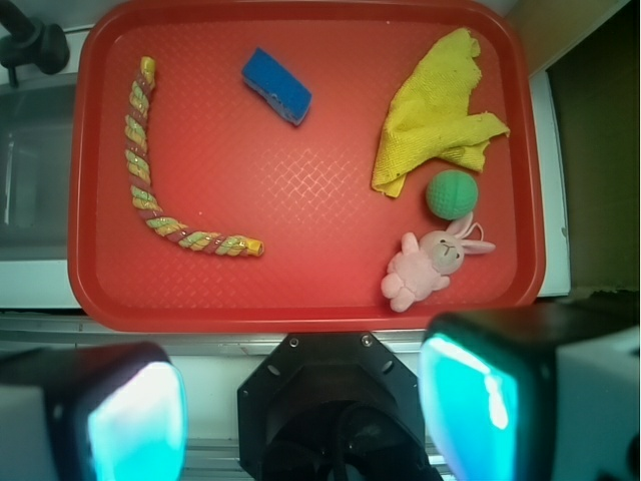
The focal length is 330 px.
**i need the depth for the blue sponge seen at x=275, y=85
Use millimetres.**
Approximately 287 mm.

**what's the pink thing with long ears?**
A plush bunny

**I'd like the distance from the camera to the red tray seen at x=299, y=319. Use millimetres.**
Approximately 279 mm.

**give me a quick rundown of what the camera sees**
A red tray holds a twisted striped rope, a blue block that looks like a sponge, a yellow cloth, a green ball and a pink plush bunny. The tray sits next to a sink, with part of a dark faucet at the top left. Dark gripper parts with glowing cyan pads show along the bottom edge.

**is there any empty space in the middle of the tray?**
Yes, the middle is clear

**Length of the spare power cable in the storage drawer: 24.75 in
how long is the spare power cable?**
24.75 in

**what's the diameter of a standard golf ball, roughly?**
About 43 mm

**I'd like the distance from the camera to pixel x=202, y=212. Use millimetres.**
Approximately 294 mm.

